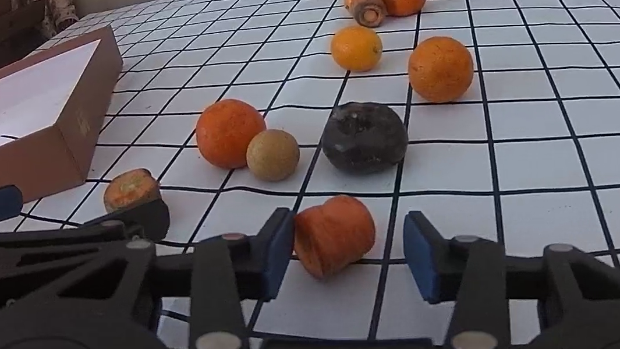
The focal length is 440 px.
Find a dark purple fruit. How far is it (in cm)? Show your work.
Pixel: (363, 138)
Edge pixels: (321, 138), (407, 138)
Apparent size = 407 - 321 = 86 px
Physical size: about 4.3 cm
Distance from the camera = focal length * physical size / apparent size = 440 * 4.3 / 86 = 22.0 cm
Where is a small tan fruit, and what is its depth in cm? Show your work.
Pixel: (272, 157)
Edge pixels: (246, 155), (299, 155)
Apparent size = 299 - 246 = 53 px
Physical size: about 2.7 cm
Distance from the camera = focal length * physical size / apparent size = 440 * 2.7 / 53 = 22.4 cm
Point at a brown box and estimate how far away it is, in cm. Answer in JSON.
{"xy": [36, 145], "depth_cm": 22.4}
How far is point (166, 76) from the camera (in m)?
0.376
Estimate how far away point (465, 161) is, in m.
0.216
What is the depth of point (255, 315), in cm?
15.6
